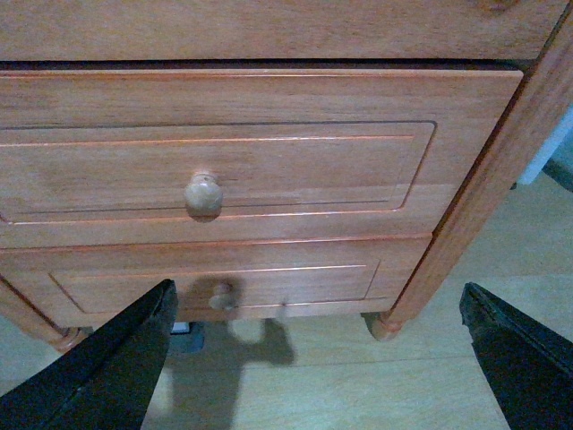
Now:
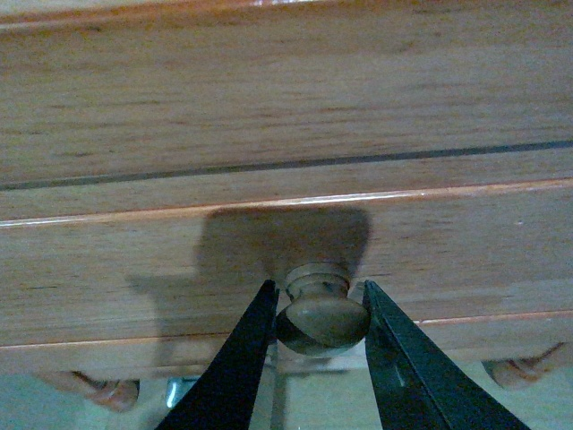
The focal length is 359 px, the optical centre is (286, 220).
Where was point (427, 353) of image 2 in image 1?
on the gripper
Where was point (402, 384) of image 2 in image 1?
on the gripper
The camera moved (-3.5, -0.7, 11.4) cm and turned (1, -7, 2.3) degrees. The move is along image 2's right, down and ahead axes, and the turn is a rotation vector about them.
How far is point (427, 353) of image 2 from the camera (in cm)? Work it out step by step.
Same point in image 1: it moves with the camera, so can't triangulate
Depth ≈ 7.1 cm
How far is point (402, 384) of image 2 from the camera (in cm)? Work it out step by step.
Same point in image 1: it moves with the camera, so can't triangulate
Depth ≈ 7.2 cm
